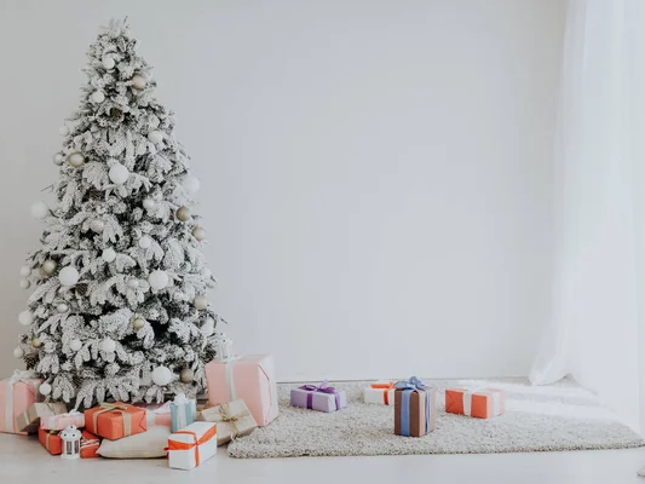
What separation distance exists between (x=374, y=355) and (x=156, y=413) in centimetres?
144

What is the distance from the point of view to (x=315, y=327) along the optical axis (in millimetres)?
4090

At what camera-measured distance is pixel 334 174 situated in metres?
4.09

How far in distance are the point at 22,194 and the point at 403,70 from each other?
7.38 feet

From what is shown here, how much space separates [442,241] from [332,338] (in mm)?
834

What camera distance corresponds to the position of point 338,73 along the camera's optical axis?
4086 mm

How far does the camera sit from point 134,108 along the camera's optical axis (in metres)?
3.24

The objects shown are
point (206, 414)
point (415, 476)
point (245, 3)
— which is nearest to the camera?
point (415, 476)

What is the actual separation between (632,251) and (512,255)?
3.47 feet

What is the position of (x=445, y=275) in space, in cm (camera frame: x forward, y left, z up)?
(410, -70, -19)

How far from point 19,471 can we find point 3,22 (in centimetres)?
257

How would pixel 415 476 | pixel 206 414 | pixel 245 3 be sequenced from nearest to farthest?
1. pixel 415 476
2. pixel 206 414
3. pixel 245 3

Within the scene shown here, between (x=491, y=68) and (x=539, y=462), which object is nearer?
(x=539, y=462)

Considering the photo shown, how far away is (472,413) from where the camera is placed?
317 cm

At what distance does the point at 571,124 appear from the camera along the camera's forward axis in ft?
12.3

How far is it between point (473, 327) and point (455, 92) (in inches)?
52.7

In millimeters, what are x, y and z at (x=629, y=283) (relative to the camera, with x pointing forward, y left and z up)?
(3147, -1345, -183)

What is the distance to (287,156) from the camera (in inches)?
161

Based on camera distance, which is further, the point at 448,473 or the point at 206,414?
the point at 206,414

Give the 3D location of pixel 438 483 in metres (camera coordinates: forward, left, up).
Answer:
(2.41, -0.39, -0.81)

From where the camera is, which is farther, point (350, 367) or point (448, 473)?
point (350, 367)

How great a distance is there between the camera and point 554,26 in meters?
4.08

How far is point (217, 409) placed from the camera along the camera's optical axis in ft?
9.71
